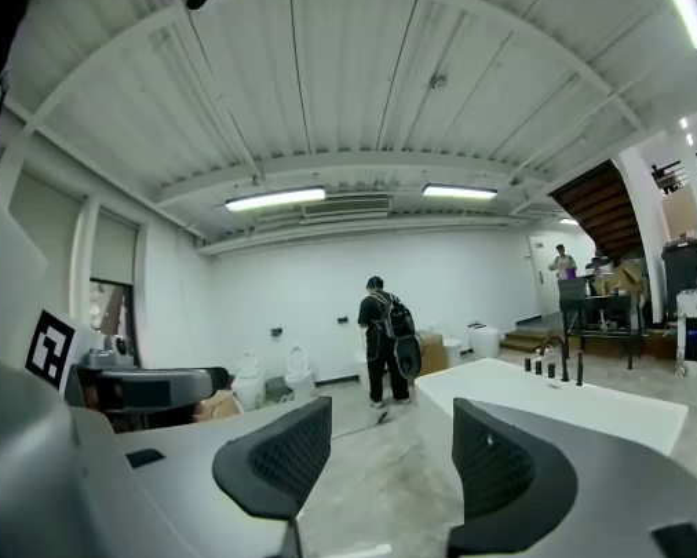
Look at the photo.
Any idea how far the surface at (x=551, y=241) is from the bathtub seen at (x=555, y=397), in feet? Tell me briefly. Roughly 18.3 feet.
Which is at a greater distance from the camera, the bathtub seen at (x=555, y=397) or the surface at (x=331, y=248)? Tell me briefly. The surface at (x=331, y=248) is the farther one.
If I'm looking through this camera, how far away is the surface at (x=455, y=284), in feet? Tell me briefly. Somewhere near 12.1 feet.
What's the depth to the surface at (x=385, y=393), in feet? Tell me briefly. Looks like 8.2 feet.
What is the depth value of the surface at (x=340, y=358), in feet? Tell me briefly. Around 11.1 feet.
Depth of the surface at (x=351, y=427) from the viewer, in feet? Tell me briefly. The depth is 6.0 feet.
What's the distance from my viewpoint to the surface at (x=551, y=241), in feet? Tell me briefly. Approximately 12.9 feet.
